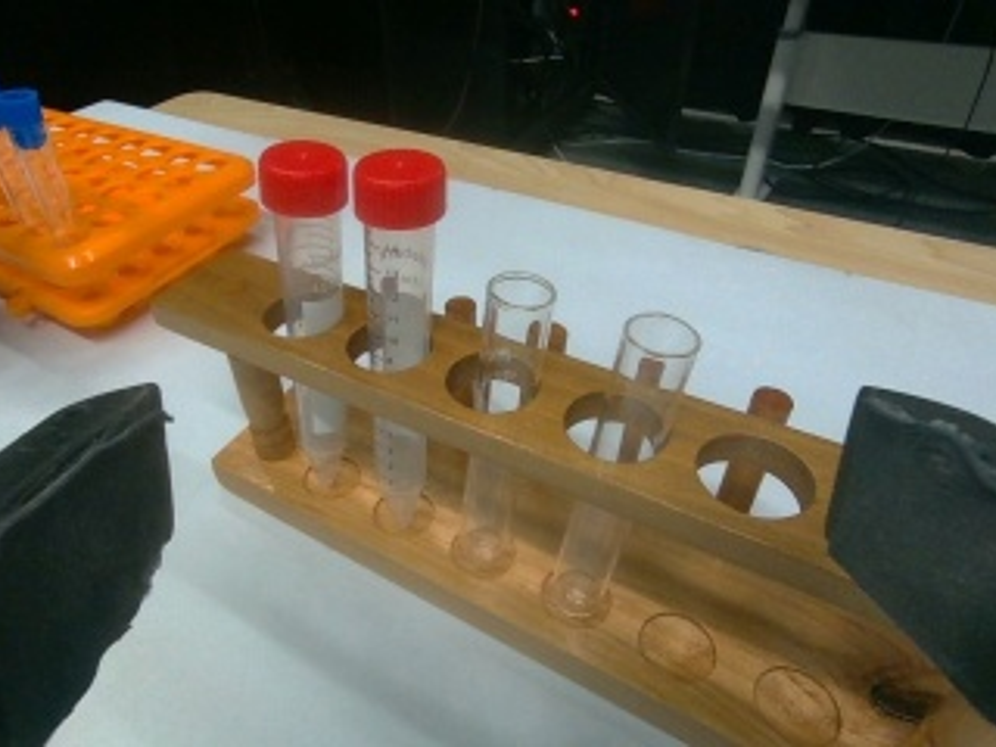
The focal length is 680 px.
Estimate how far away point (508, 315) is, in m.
0.146
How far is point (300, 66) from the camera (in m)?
1.609
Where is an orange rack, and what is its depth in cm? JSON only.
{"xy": [160, 210], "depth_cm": 32.8}
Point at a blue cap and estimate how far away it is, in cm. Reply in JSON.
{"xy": [14, 101], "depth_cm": 26.4}
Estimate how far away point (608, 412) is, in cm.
14.5
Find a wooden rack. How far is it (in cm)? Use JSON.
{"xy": [742, 648], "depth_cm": 18.1}
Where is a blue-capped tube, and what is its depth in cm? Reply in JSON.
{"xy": [48, 200], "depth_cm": 29.2}
